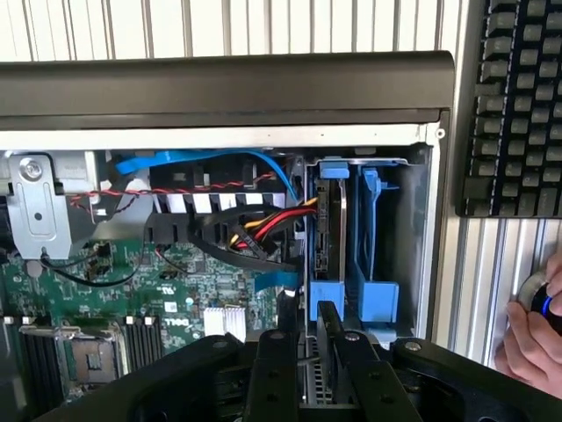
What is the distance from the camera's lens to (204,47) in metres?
0.34

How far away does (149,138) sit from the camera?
0.19m

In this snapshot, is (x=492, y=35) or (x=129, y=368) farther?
(x=129, y=368)

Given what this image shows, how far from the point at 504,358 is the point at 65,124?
0.47m

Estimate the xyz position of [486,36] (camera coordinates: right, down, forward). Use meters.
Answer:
(0.182, -0.158, 0.302)

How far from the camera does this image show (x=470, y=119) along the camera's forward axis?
0.33m

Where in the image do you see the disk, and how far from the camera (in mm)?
(327,238), 214 mm

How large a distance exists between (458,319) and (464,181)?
0.527 ft

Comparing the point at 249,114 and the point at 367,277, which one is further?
the point at 367,277

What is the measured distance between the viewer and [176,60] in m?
0.18

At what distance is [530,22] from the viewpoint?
0.955ft

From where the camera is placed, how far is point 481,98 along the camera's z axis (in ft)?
1.02

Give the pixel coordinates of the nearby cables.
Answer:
(256, 230)

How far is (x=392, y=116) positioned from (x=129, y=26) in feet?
0.98

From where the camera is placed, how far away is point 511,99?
1.002ft

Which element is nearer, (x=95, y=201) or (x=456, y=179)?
(x=95, y=201)

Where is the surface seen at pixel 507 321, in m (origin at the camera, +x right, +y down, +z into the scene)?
(0.256, 0.120, 0.385)

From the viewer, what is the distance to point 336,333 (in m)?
0.11

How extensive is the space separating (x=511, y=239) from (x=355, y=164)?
0.821ft
